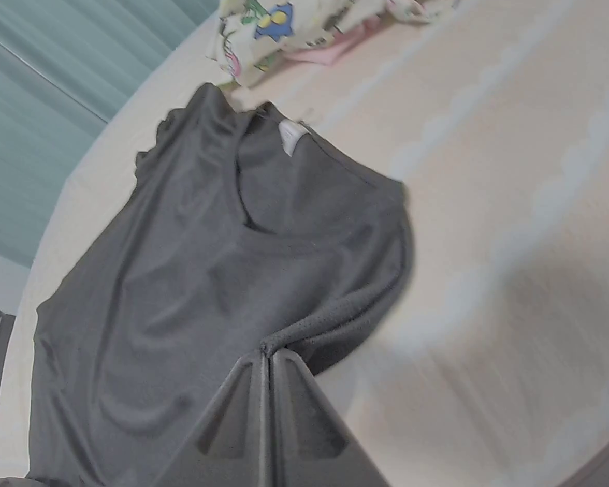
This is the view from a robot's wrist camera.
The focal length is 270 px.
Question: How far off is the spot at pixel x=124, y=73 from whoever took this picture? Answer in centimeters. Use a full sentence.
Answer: From the lens, the spot at pixel x=124, y=73 is about 109 cm away.

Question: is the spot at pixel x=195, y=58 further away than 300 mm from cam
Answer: Yes.

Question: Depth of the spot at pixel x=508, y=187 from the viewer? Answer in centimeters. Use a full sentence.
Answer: The camera is separated from the spot at pixel x=508, y=187 by 12 cm.

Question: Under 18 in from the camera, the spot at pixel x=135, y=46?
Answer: No.

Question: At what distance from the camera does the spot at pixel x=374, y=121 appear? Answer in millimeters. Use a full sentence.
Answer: Relative to the camera, the spot at pixel x=374, y=121 sits at a depth of 175 mm.

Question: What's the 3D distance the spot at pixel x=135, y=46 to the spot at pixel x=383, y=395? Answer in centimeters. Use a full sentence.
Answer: The real-world distance between the spot at pixel x=135, y=46 and the spot at pixel x=383, y=395 is approximately 170 cm.

